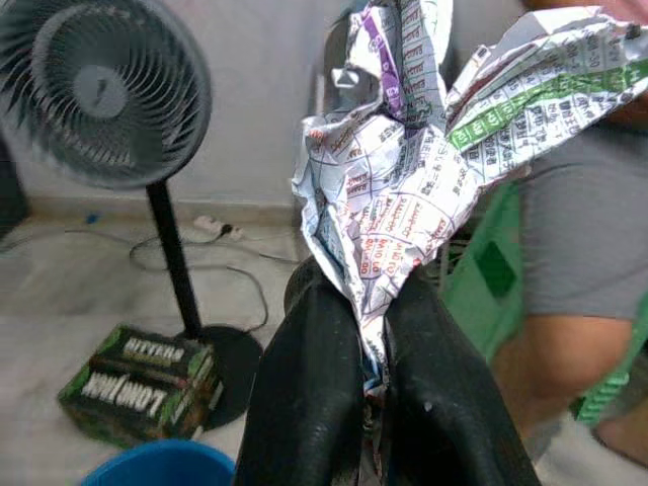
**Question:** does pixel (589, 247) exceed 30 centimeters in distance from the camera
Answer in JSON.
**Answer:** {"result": true}

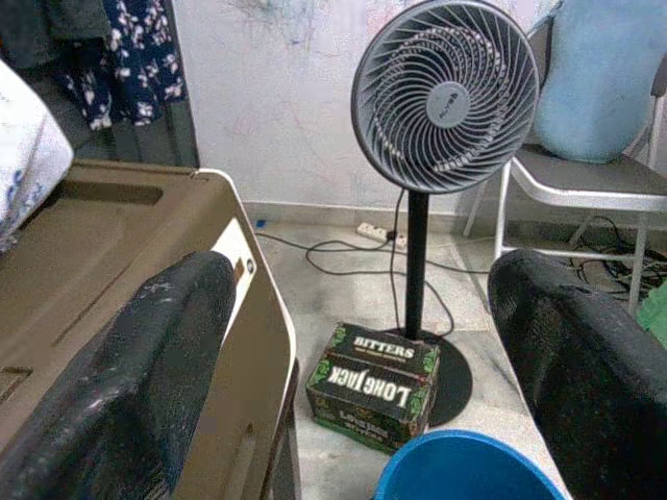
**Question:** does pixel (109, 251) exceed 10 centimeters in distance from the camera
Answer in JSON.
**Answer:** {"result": true}

